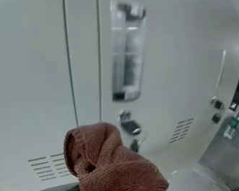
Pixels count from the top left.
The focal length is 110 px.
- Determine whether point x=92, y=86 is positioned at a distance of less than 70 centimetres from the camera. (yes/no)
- Yes
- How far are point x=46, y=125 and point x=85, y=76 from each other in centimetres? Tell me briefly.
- Straight line: 24 centimetres.
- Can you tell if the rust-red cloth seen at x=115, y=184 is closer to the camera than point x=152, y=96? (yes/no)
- Yes
